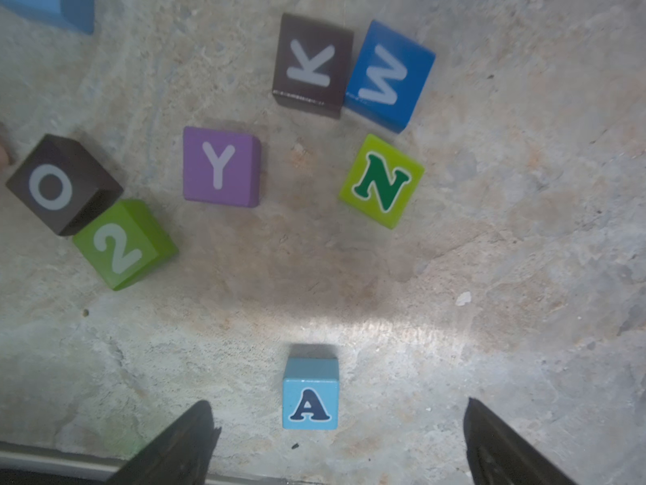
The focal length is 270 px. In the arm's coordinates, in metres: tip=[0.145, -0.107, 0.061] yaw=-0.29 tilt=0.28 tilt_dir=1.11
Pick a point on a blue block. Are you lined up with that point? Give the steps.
Blue block: pixel (393, 66)
Going straight down, the gripper lands at: (338, 330)
Offset right in the image ≈ 0.023 m
Offset up in the image ≈ 0.116 m
Image right, in the arm's axes = (cos(yaw), sin(yaw)) = (cos(-0.29), sin(-0.29)) = (0.958, -0.286)
Image up, in the arm's axes = (-sin(yaw), cos(yaw)) = (0.286, 0.958)
Move = offset right × image right + offset up × image up = 0.023 × (0.958, -0.286) + 0.116 × (0.286, 0.958) = (0.055, 0.105) m
New position = tip + move = (0.145, -0.107) + (0.055, 0.105) = (0.200, -0.002) m
Length of the move = √(0.055² + 0.105²) = 0.119 m
Lined up (within 0.02 m)? 0.119 ≥ 0.02, so no
